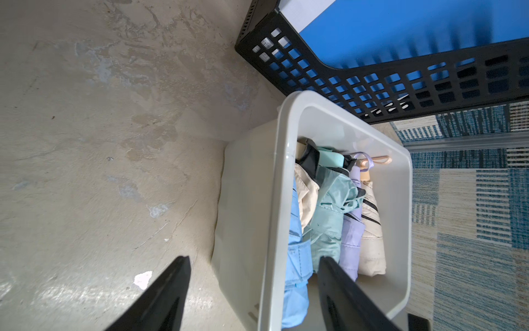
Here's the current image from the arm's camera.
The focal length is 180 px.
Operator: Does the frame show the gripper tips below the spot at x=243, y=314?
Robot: no
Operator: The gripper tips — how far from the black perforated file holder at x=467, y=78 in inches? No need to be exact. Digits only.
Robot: 12
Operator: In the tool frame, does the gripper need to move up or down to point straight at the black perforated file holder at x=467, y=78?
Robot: up
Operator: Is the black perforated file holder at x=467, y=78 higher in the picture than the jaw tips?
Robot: yes
